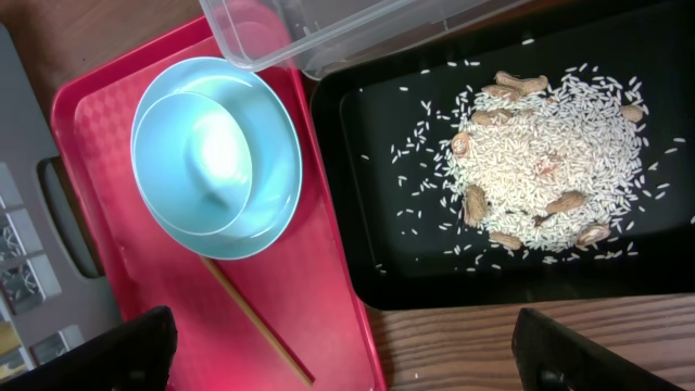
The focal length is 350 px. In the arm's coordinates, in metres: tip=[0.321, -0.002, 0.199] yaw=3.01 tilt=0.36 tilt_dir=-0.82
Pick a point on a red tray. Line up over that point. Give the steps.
Red tray: pixel (290, 280)
Going straight down, the gripper lands at: (415, 189)
Gap right in the image ~ -0.117 m
Gap up in the image ~ -0.098 m
Image right, in the arm's axes = (cos(yaw), sin(yaw)) = (cos(3.01), sin(3.01)) = (-0.991, 0.131)
Image up, in the arm's axes = (-sin(yaw), cos(yaw)) = (-0.131, -0.991)
Move = gap right * image right + gap up * image up = -0.117 * (-0.991, 0.131) + (-0.098) * (-0.131, -0.991) = (0.129, 0.082) m
Target = tip + move = (0.321, -0.002) + (0.129, 0.082) = (0.450, 0.080) m
Length of the move = sqrt(0.129**2 + 0.082**2) = 0.153 m
Lined up before moving (within 0.02 m)? 0.153 >= 0.02, so no
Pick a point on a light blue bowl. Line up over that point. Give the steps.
Light blue bowl: pixel (206, 76)
Going straight down, the gripper lands at: (415, 189)
Gap right in the image ~ -0.187 m
Gap up in the image ~ 0.093 m
Image right, in the arm's axes = (cos(yaw), sin(yaw)) = (cos(3.01), sin(3.01)) = (-0.991, 0.131)
Image up, in the arm's axes = (-sin(yaw), cos(yaw)) = (-0.131, -0.991)
Move = gap right * image right + gap up * image up = -0.187 * (-0.991, 0.131) + 0.093 * (-0.131, -0.991) = (0.173, -0.117) m
Target = tip + move = (0.321, -0.002) + (0.173, -0.117) = (0.494, -0.119) m
Length of the move = sqrt(0.173**2 + (-0.117)**2) = 0.209 m
Lined up before moving (within 0.02 m)? 0.209 >= 0.02, so no
